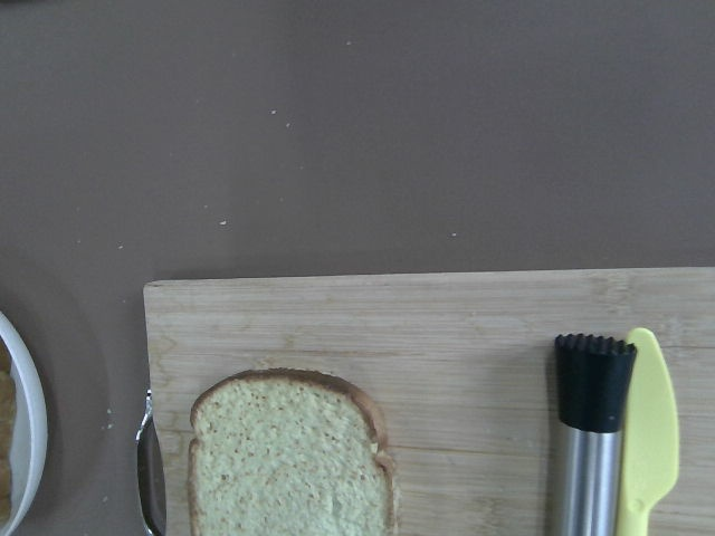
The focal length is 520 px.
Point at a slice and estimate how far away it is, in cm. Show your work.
Position in the image: (288, 458)
Edges: (190, 452), (383, 452)
Size in pixels = 383 - 190 = 193 px
Physical size: about 10.5 cm
Depth = focal length * physical size / size in pixels = 520 * 10.5 / 193 = 28.3 cm
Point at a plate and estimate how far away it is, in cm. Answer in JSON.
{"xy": [28, 447], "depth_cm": 34.5}
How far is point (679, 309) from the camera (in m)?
0.230
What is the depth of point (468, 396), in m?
0.262
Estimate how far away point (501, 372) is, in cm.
25.7
